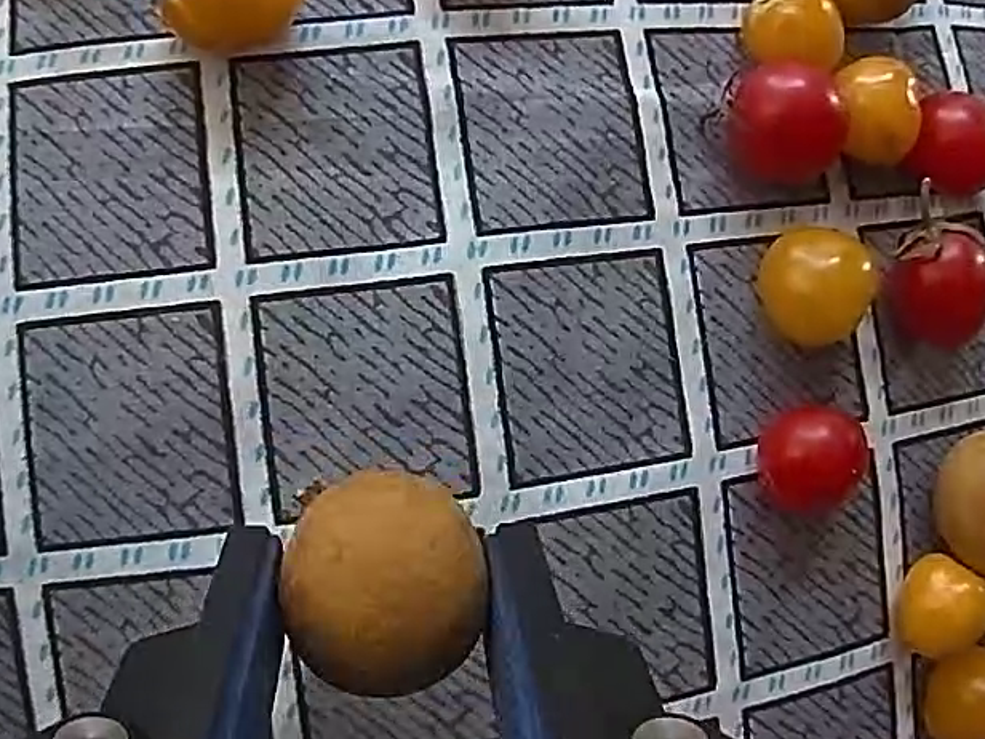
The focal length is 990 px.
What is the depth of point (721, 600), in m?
0.164
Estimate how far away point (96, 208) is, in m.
0.162
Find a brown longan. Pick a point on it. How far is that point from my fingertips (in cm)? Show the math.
Where the fingertips would meet: pixel (381, 555), depth ≈ 13.1 cm
Brown longan: pixel (382, 579), depth ≈ 10.4 cm
Ahead = object depth - fingertip depth = 10.4 - 13.1 = -2.7 cm
Right of the fingertips ≈ 0.0 cm
Down from the fingertips ≈ -0.4 cm
Distance = √(ahead² + right² + down²) = √((-2.7)² + 0.0² + (-0.4)²) = 2.7 cm
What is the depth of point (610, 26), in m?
0.180
